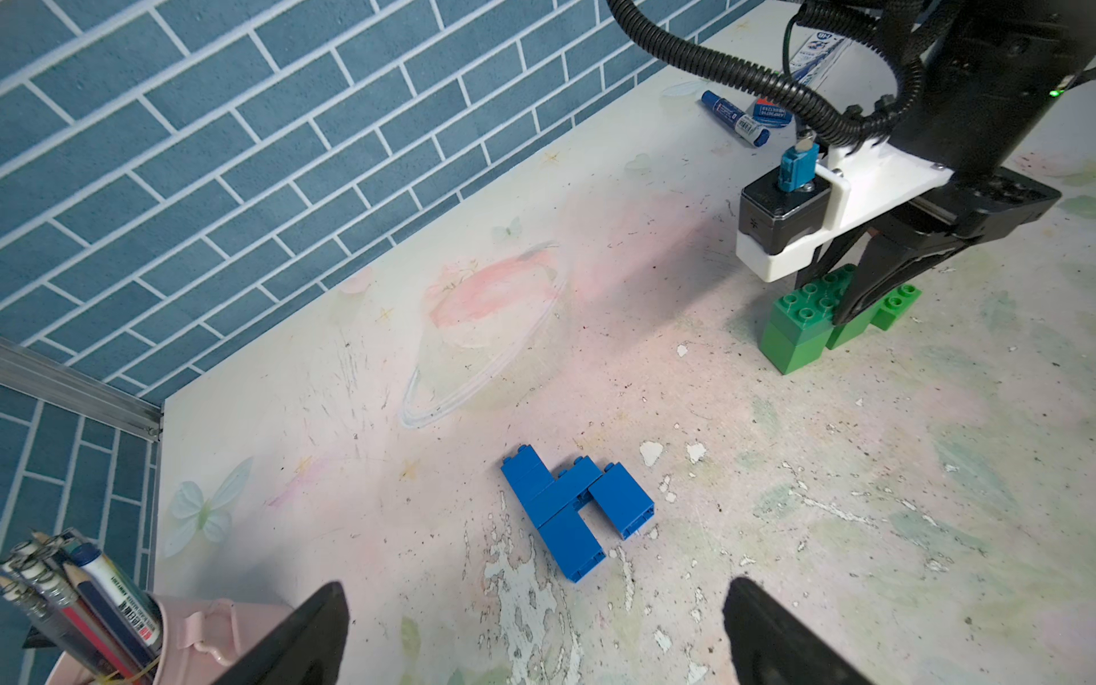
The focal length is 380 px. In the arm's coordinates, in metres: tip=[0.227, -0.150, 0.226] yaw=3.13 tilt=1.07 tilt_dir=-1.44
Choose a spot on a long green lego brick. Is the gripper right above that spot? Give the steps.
Long green lego brick: at (885, 315)
Spot straight below the gripper: (610, 618)
Offset right in the picture ≈ 0.241 m
Offset up in the picture ≈ 0.191 m
Picture right, in the arm's axes = (cos(yaw), sin(yaw)) = (cos(3.13), sin(3.13)) = (-1.000, 0.012)
Picture up, in the arm's axes = (-sin(yaw), cos(yaw)) = (-0.012, -1.000)
Move = offset right × picture right + offset up × picture up = 0.241 × (-1.000, 0.012) + 0.191 × (-0.012, -1.000) = (-0.243, -0.188) m
Goal = tip + move = (0.227, -0.150) + (-0.243, -0.188) = (-0.016, -0.338) m
Length of the move = √((-0.243)² + (-0.188)²) = 0.307 m
Lined up (within 0.02 m)? 0.307 ≥ 0.02, so no
